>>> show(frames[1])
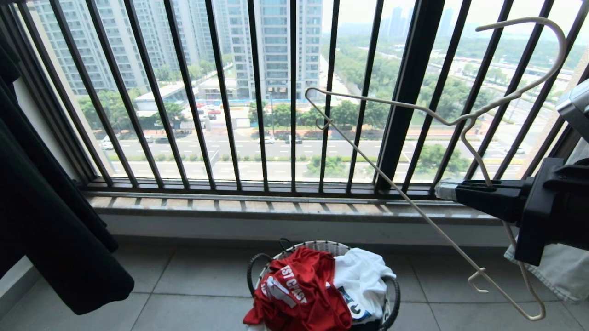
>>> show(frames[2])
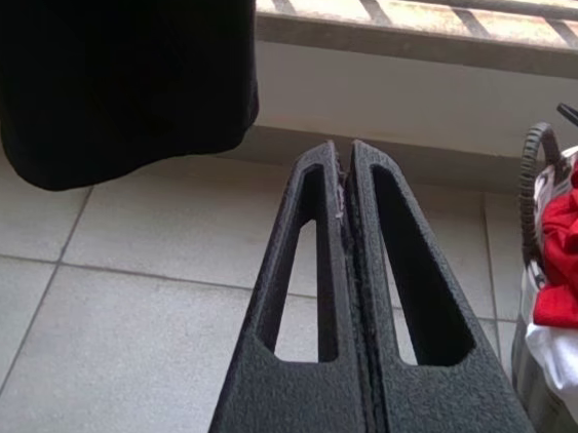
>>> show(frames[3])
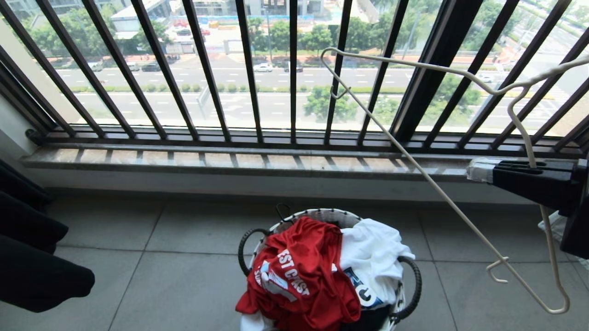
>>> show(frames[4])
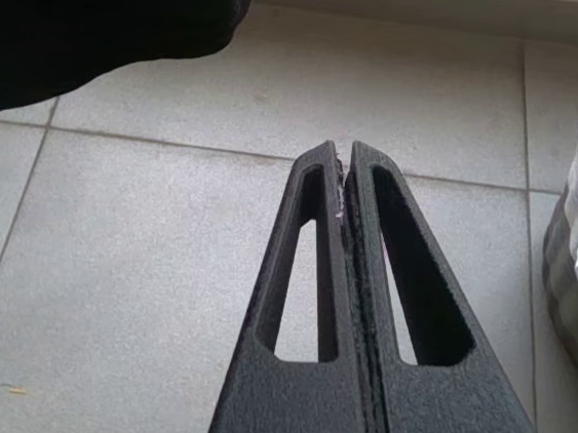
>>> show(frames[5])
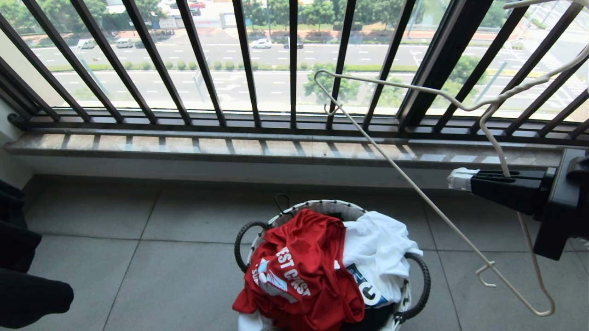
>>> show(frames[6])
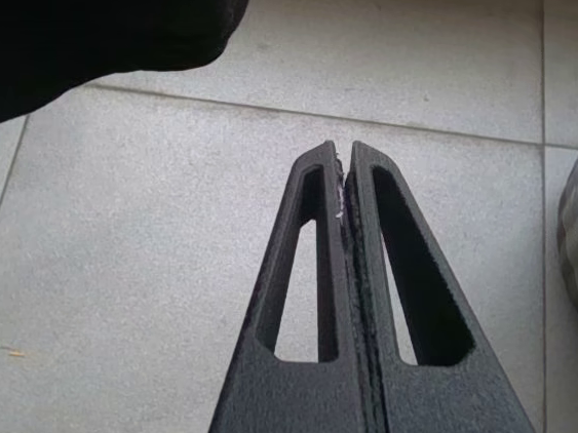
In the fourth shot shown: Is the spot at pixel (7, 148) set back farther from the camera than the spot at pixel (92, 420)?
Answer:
Yep.
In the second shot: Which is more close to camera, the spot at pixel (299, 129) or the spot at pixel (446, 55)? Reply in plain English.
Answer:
the spot at pixel (446, 55)
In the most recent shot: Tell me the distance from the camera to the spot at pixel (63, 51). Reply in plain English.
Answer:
About 21.8 cm from the camera.
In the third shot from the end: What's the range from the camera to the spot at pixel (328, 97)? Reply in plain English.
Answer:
Around 85.6 cm.
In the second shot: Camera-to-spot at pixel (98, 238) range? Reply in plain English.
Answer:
The depth is 93.7 cm.
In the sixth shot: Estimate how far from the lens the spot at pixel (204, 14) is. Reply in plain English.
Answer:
Around 21.1 cm.
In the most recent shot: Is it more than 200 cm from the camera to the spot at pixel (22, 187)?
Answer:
Nope.
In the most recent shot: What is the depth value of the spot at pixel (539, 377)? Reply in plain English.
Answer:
Looks like 68.7 cm.
